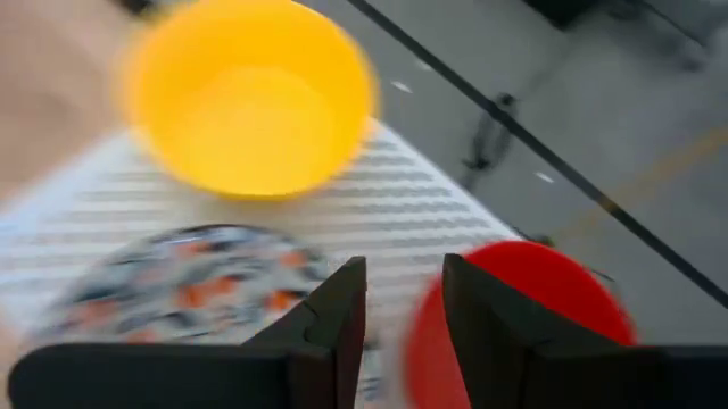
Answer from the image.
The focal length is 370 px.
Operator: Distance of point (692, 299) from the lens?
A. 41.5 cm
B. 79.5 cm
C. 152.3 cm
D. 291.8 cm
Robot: C
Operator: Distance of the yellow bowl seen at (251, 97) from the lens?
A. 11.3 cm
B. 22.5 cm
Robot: B
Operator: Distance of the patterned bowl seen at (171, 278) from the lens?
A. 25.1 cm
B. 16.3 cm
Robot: B
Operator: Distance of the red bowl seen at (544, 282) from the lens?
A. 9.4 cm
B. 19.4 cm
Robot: B
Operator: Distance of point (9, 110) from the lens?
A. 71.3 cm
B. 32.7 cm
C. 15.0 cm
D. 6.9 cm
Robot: B
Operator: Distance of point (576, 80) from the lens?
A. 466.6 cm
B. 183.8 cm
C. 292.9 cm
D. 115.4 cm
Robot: B
